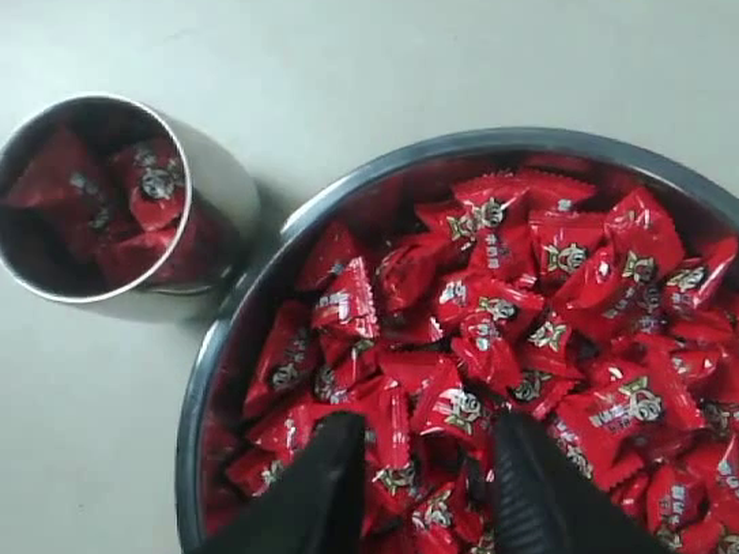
**Question:** is the robot's hand on the left or right of the bowl located at (x=225, y=338) in this shot?
**Answer:** right

**Question:** Up or down in the image: which way must the bowl located at (x=225, y=338) move to reach the cup located at (x=225, y=185)?
**Answer:** up

**Question:** Based on the image, should the gripper go right or left to line up with the cup located at (x=225, y=185)?
**Answer:** left

**Question:** Say the robot moves its gripper 8 centimeters forward in the direction it's pointing. Would the fingertips end up short of where they'd be level with the cup located at (x=225, y=185)?
**Answer:** yes

**Question:** In the direction the gripper is pointing, would moving 20 centimeters leave the fingertips short of the bowl located at (x=225, y=338)?
**Answer:** no

